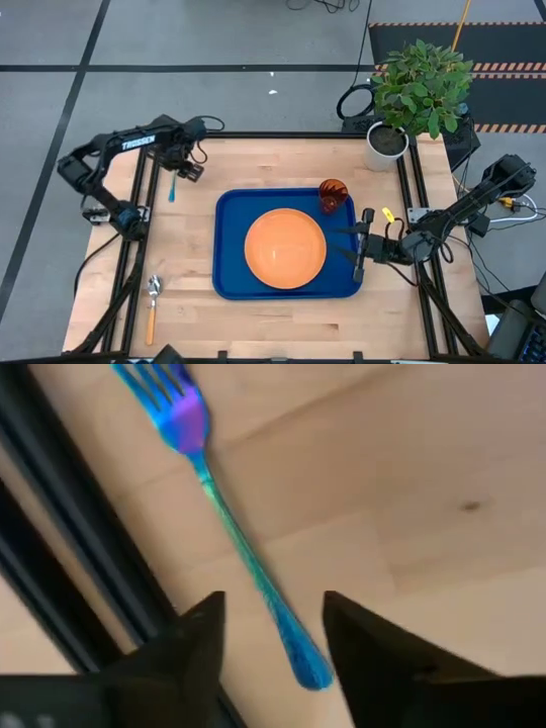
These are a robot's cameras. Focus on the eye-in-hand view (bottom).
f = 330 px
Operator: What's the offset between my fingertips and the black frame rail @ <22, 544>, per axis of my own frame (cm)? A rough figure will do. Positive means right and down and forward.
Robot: [-13, 0, 6]
